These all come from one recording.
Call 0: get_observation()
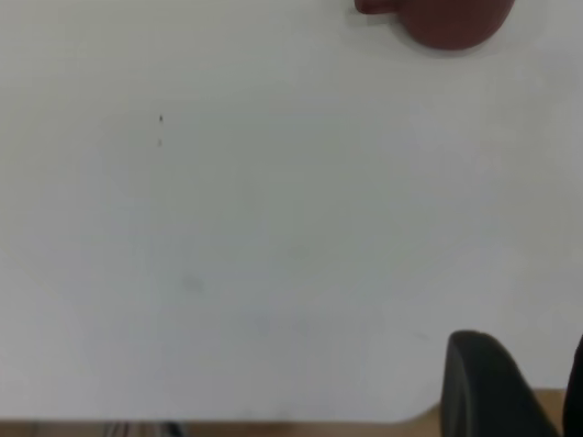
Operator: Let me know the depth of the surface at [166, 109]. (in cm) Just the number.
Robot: 54.3
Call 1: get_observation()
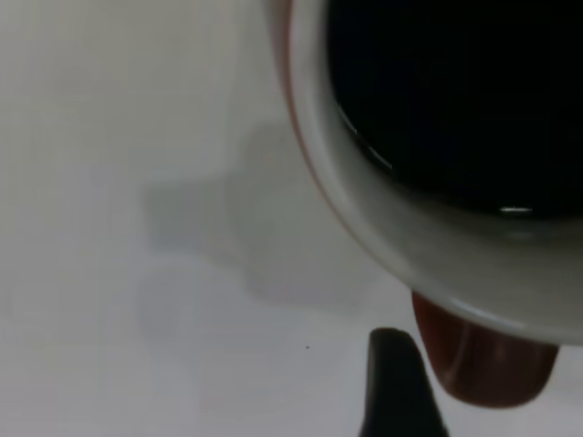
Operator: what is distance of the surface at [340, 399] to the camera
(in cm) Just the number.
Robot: 23.4
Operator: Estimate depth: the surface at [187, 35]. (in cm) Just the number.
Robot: 17.7
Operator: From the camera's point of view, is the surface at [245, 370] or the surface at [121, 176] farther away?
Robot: surface at [245, 370]
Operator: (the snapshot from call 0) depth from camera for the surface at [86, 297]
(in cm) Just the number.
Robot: 50.0
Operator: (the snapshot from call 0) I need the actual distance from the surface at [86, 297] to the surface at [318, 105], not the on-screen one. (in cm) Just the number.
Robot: 23.5
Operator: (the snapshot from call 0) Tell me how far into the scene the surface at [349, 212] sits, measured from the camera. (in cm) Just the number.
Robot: 51.9
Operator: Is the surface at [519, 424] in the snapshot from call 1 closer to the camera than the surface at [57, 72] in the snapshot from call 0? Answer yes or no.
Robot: yes
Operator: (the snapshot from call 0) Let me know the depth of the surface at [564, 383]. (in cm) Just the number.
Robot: 48.3
